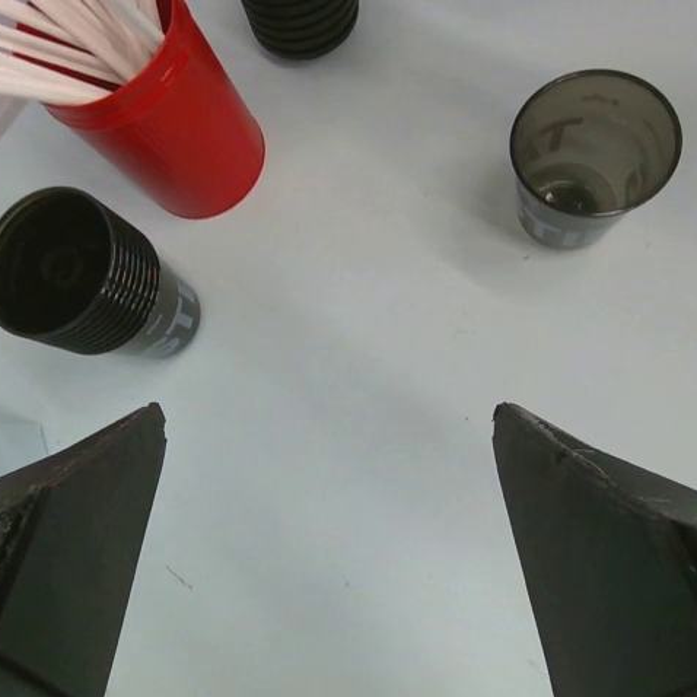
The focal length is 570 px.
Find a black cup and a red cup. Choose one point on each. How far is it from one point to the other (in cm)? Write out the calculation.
Black cup: at (296, 29), depth ≈ 42.0 cm
Red cup: at (177, 130), depth ≈ 35.5 cm
Gap in the image plane ≈ 12.3 cm
Depth gap = 42.0 - 35.5 = 6.5 cm
Straight-line distance = sqrt(gap in the image plane^2 + depth gap^2) = sqrt(12.3^2 + 6.5^2) = 13.9 cm
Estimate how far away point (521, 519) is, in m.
0.129
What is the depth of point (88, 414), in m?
0.447
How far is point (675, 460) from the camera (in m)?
0.357
